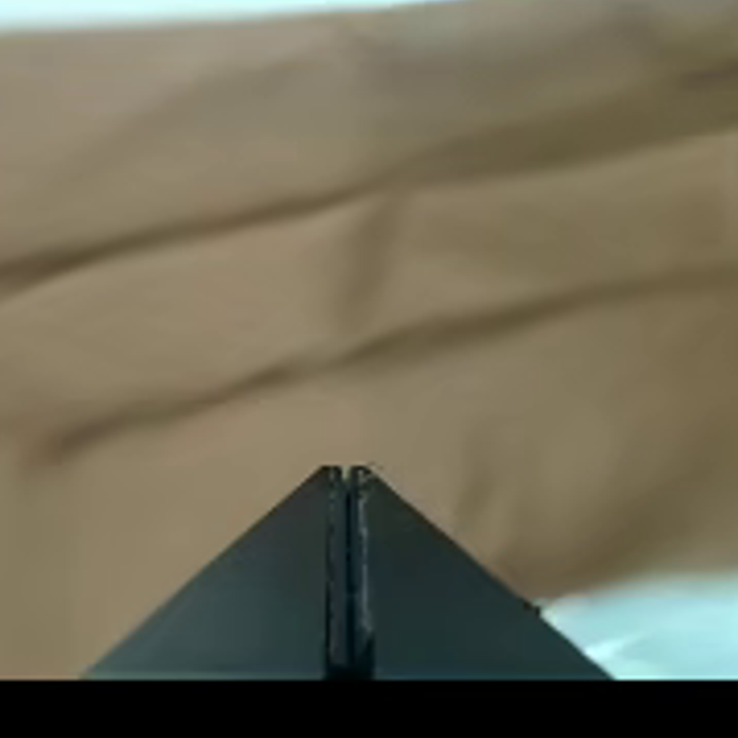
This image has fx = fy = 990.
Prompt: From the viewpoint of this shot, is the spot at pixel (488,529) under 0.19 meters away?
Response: No.

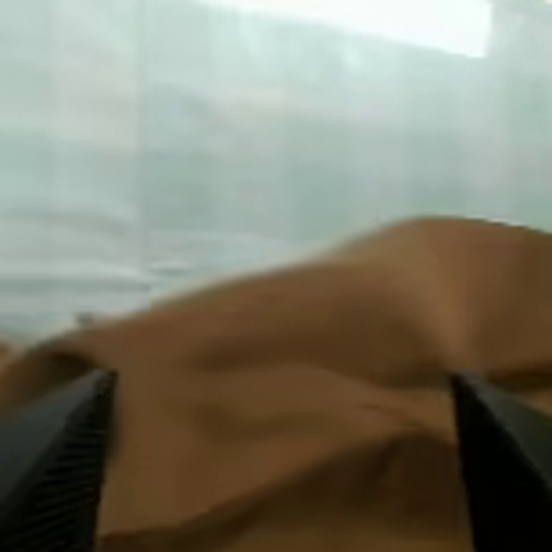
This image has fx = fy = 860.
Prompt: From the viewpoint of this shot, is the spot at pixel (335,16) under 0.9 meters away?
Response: Yes.

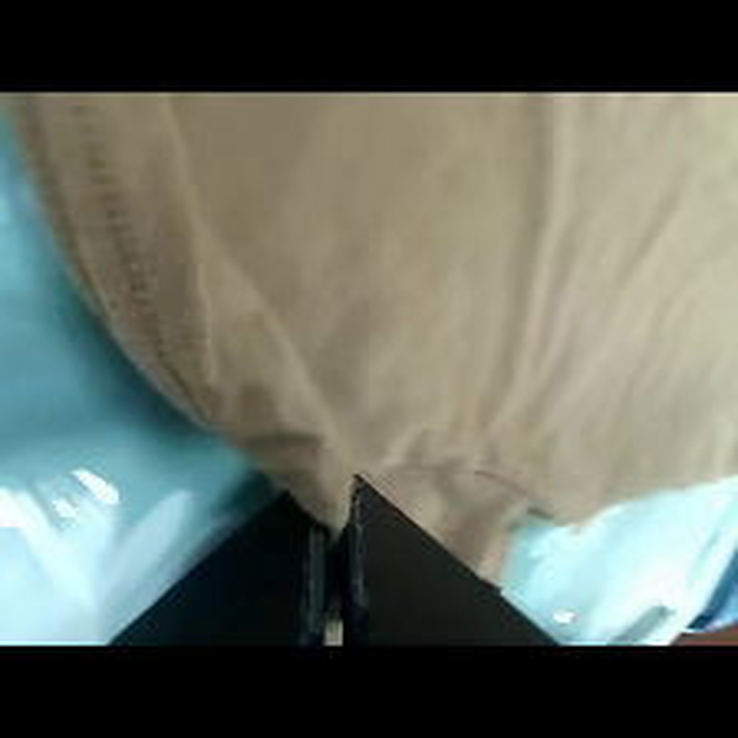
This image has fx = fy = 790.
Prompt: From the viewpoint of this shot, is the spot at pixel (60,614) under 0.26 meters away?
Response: Yes.

